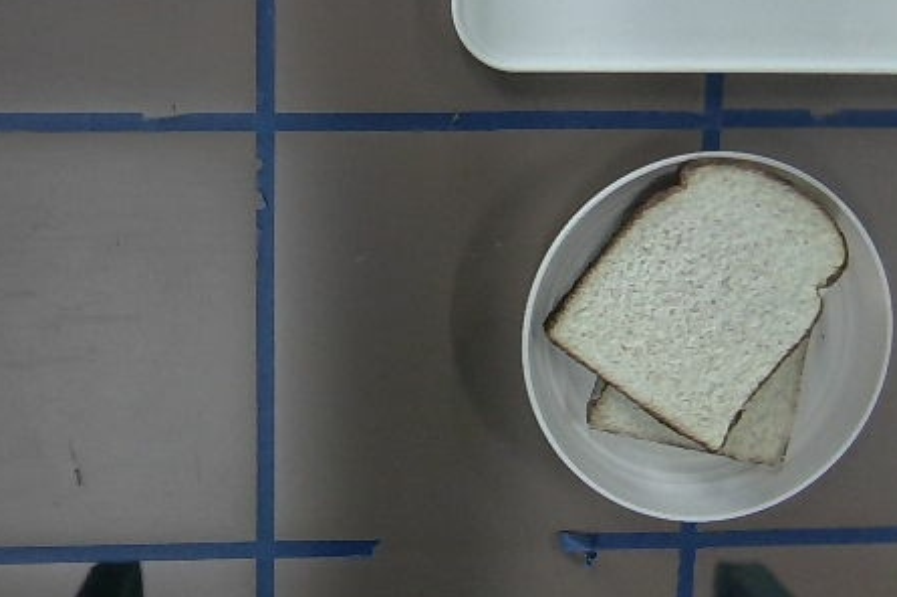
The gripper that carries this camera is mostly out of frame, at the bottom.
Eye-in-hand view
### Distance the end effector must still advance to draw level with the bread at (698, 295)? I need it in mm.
318 millimetres

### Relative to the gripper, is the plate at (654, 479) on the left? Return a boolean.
false

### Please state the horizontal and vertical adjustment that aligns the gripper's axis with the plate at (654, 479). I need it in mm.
right 153 millimetres, down 103 millimetres

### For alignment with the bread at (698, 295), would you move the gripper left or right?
right

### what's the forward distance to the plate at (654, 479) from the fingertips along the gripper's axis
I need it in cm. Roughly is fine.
34 centimetres

